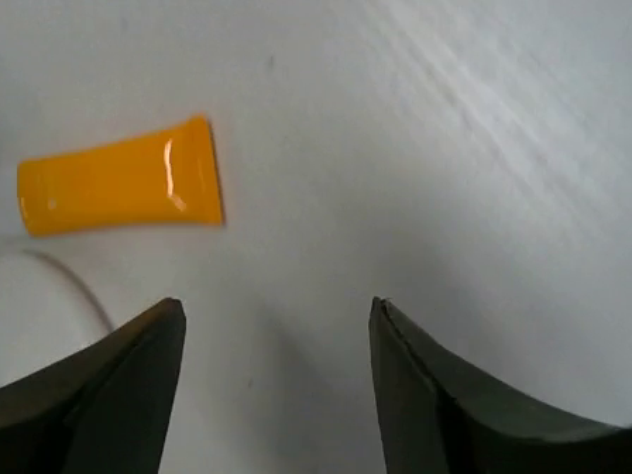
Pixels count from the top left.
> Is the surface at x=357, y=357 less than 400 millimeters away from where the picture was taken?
Yes.
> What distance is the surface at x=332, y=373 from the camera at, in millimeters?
233 millimeters.
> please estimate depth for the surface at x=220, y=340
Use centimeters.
About 24.3 centimeters.
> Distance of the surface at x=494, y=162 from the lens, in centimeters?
Somewhere near 20.9 centimeters.
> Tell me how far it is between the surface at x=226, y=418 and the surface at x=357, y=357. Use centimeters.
About 6.8 centimeters.
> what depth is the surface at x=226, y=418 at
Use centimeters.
It's about 24.7 centimeters away.
